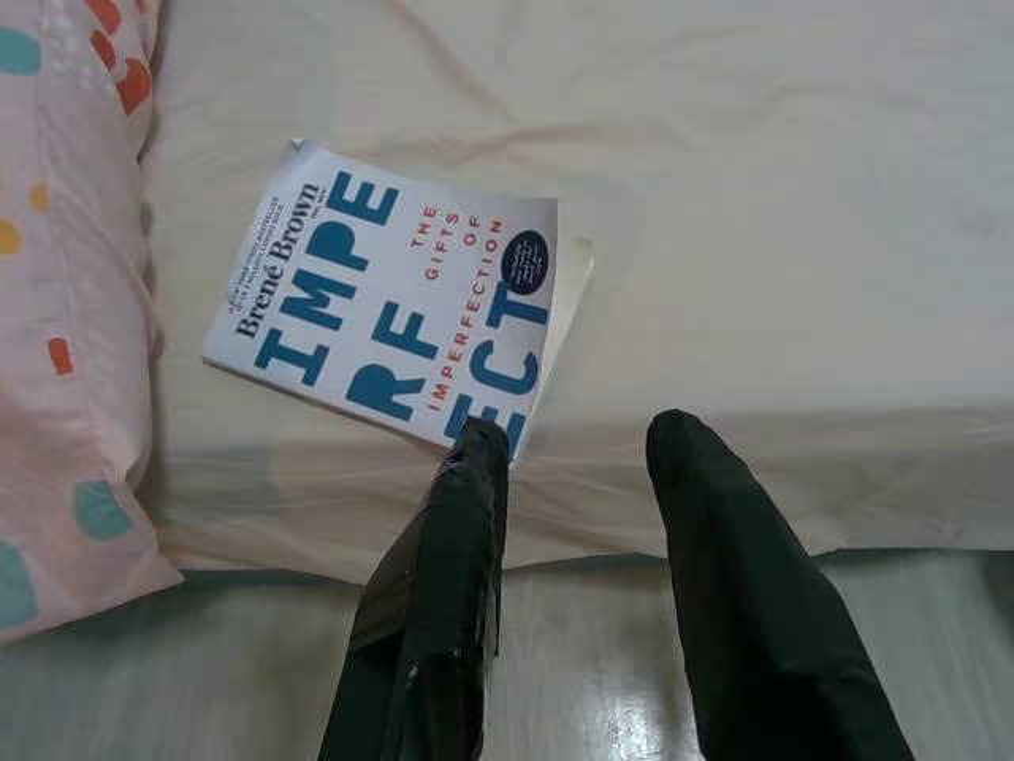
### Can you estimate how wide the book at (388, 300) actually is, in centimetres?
20.4

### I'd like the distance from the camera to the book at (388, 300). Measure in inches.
14.8

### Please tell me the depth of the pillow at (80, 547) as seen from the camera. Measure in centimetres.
30.8

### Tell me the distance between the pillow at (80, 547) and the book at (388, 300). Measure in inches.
7.8

